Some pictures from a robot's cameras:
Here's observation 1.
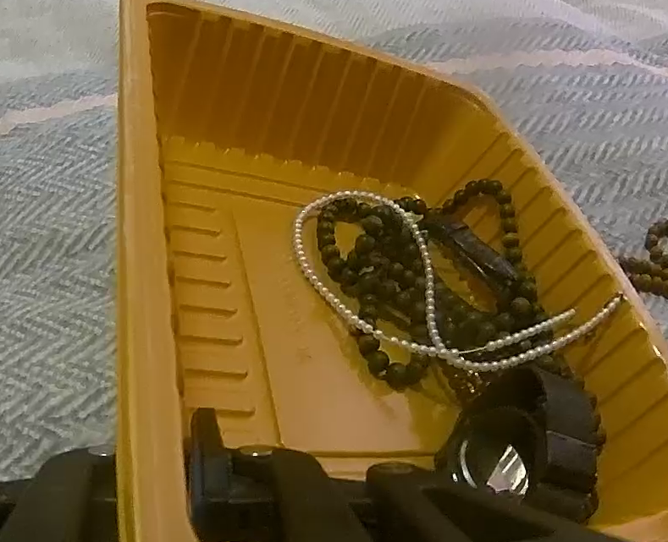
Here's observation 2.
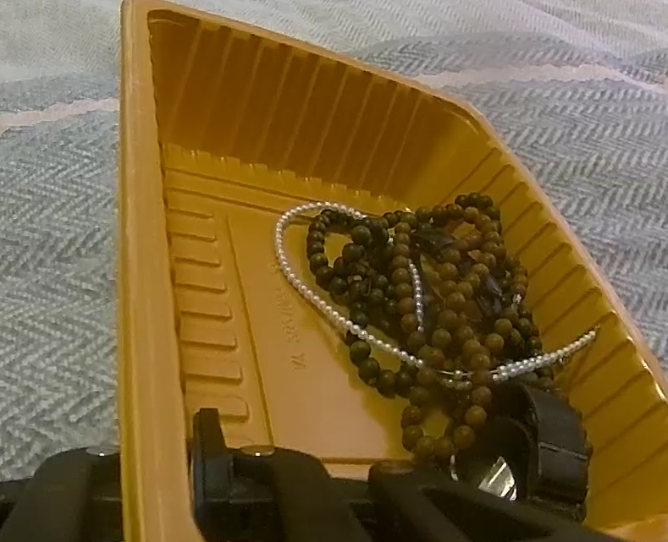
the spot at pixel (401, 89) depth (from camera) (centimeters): 31.3
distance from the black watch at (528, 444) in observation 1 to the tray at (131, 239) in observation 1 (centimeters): 14.1
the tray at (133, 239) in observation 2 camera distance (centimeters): 15.0
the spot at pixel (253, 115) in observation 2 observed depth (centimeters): 29.0
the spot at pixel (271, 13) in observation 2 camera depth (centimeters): 50.6
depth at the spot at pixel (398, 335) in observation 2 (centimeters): 25.1
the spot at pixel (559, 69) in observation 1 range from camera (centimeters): 43.0
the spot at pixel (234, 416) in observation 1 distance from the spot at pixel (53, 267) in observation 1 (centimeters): 13.6
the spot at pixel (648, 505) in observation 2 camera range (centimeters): 19.5
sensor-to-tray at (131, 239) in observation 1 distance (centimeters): 15.6
